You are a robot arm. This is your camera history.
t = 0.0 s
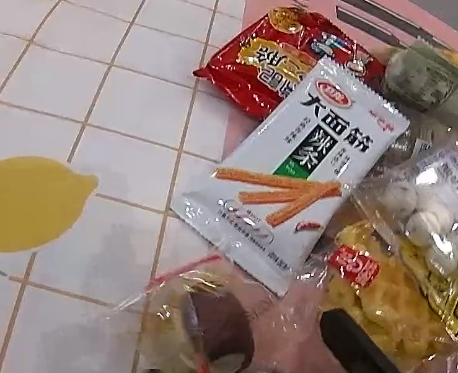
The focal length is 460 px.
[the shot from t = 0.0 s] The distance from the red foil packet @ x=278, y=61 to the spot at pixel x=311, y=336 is 15.4 cm.
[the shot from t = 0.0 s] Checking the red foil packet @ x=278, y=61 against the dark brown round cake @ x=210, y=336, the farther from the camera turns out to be the red foil packet.
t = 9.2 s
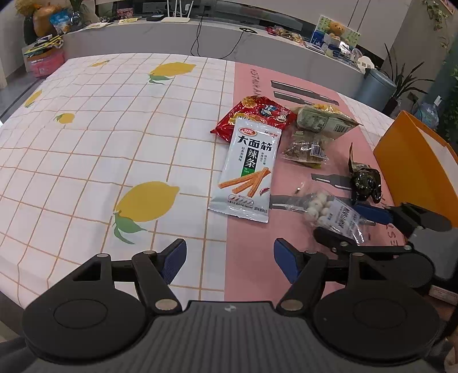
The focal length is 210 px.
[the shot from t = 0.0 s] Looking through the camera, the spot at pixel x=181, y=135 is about 23.4 cm away.
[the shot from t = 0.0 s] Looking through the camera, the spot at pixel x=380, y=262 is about 19.2 cm away.
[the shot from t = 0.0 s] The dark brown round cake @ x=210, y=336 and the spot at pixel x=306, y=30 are 22.3 cm apart.
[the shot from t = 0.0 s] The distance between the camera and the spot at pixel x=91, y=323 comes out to 16.2 cm.
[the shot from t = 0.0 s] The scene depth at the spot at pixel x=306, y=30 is 29.2 cm.
